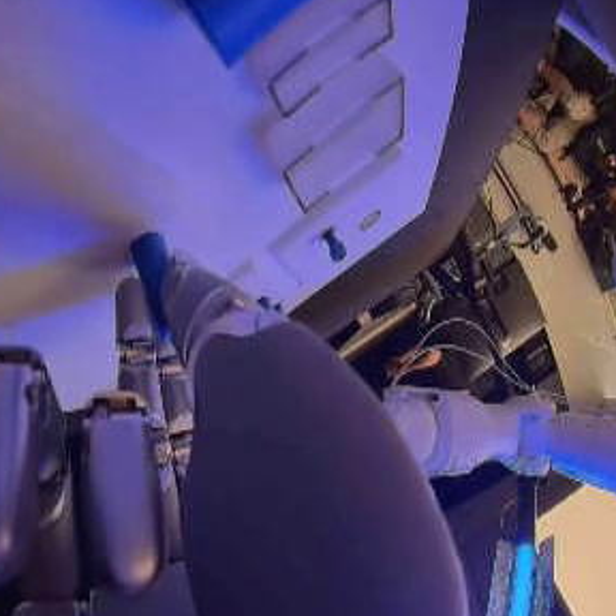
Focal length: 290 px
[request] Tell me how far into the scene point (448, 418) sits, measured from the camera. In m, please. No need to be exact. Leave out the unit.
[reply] 0.42
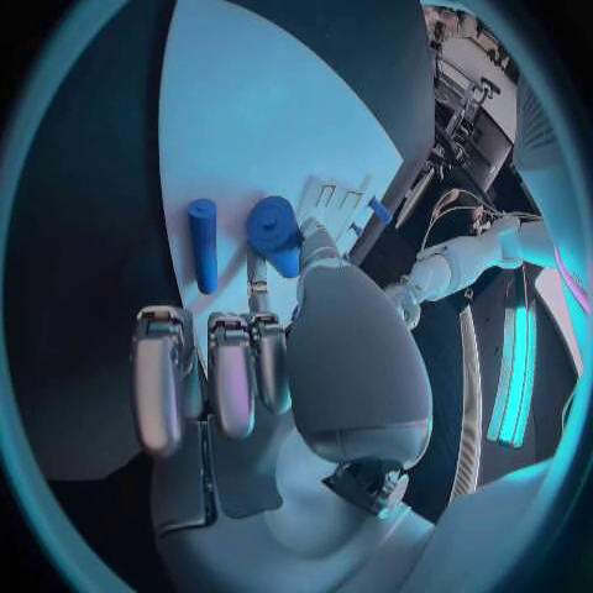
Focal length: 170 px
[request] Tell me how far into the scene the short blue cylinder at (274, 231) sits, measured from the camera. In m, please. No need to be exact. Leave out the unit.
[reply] 0.11
